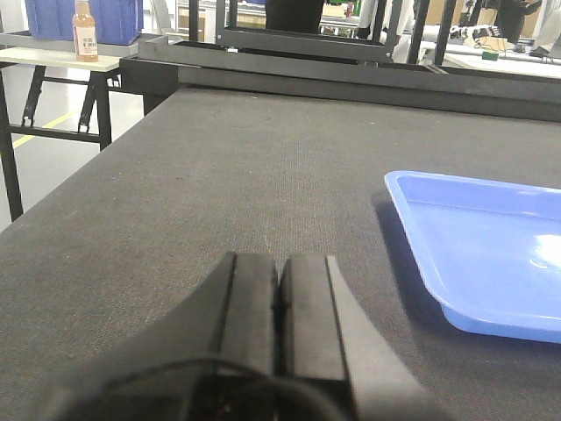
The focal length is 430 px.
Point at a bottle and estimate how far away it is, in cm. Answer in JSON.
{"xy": [85, 32], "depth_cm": 95.0}
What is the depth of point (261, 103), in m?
0.891
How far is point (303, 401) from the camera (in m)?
0.068
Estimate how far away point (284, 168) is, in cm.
59.9
